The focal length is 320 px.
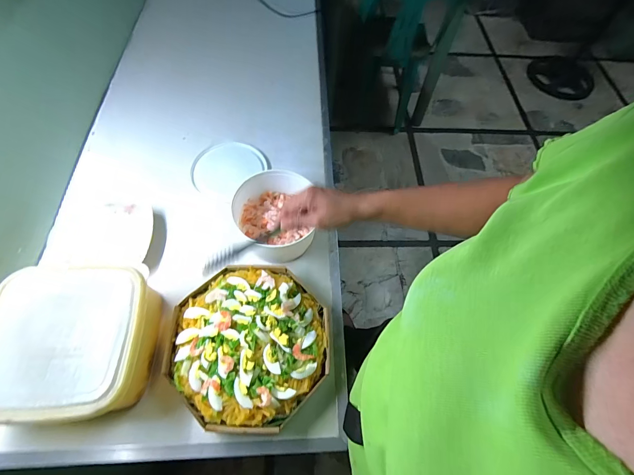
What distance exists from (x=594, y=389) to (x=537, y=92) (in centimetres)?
220.3

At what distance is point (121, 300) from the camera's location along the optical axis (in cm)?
47.7

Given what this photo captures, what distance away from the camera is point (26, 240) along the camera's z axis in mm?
724

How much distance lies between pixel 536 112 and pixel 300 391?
2.05 metres

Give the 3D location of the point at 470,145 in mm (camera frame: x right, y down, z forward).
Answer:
(803, -480, 1668)

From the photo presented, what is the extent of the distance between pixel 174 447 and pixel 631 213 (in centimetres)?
58.8

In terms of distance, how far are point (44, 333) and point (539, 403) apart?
1.874 feet

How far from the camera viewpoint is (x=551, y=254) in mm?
192

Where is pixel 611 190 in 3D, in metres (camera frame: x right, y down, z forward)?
(0.165, -0.026, 0.178)

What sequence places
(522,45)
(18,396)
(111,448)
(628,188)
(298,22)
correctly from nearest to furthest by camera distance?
1. (628,188)
2. (18,396)
3. (111,448)
4. (298,22)
5. (522,45)

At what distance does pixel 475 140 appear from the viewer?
167.9 centimetres

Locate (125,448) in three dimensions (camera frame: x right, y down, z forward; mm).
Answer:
(-281, 310, 469)

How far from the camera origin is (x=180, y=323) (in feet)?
1.72

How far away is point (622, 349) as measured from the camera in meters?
0.15

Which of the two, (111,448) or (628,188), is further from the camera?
(111,448)

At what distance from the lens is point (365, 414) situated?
332 mm

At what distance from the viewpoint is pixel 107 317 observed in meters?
0.47

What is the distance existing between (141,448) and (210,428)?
11.5 centimetres

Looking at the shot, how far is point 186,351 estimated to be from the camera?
49.4 centimetres

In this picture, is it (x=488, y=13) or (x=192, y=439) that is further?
(x=488, y=13)

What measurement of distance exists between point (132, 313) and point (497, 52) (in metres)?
2.40

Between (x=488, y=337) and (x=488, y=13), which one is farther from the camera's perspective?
(x=488, y=13)

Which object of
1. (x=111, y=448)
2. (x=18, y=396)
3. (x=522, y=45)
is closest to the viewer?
(x=18, y=396)
